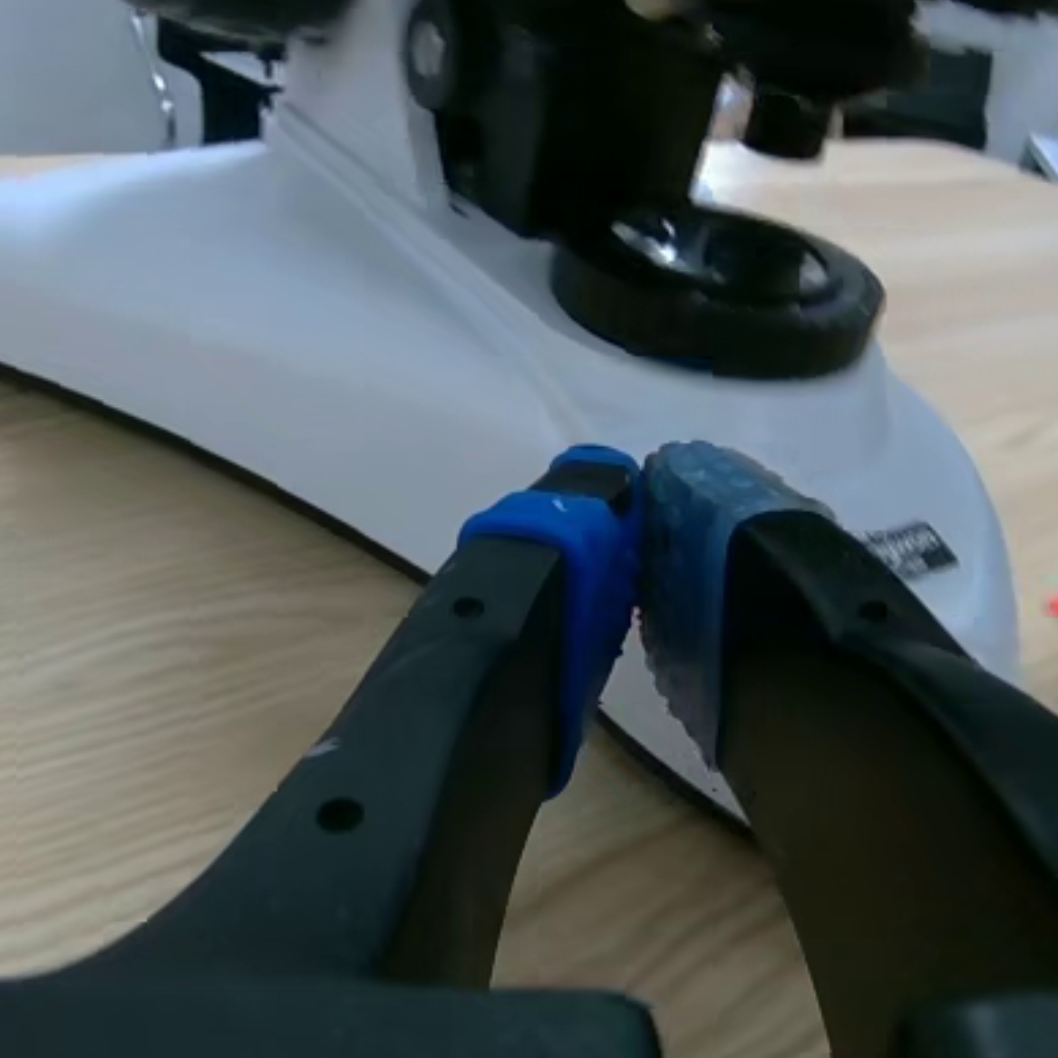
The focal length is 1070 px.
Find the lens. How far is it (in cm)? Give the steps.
Location: (727, 286)
Opposite edges: (554, 250), (871, 330)
Apparent size = √((871 − 554)² + (330 − 250)²) = 327 px
True size ≈ 6.0 cm
Distance from the camera = focal length × true size / apparent size = 1070 × 6.0 / 327 = 19.6 cm
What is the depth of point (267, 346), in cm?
22.9
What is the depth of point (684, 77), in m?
0.21
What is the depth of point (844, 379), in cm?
19.7
